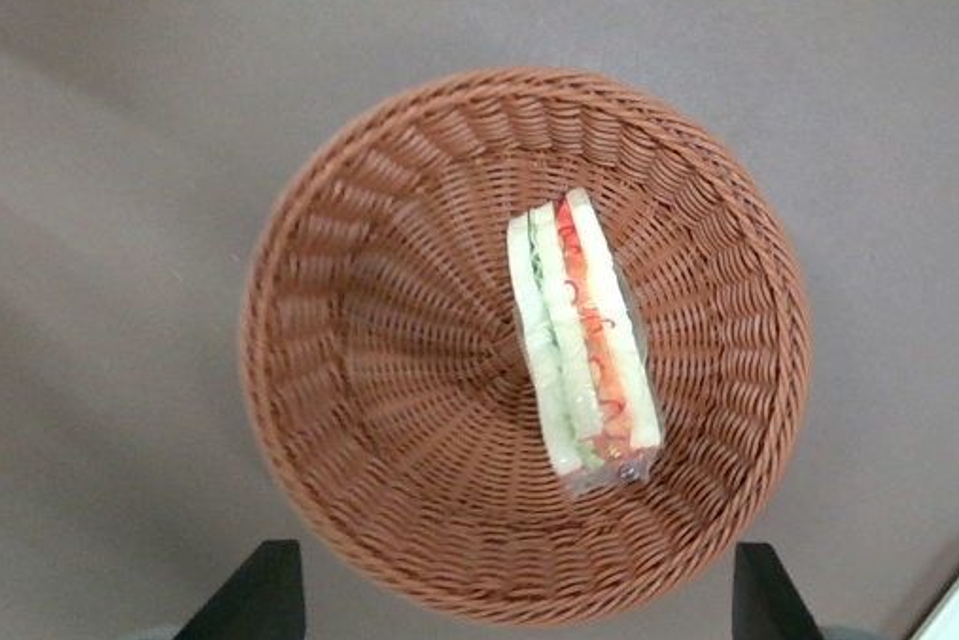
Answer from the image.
What's the basket at column 345, row 385's width? -> approximately 29.0 cm
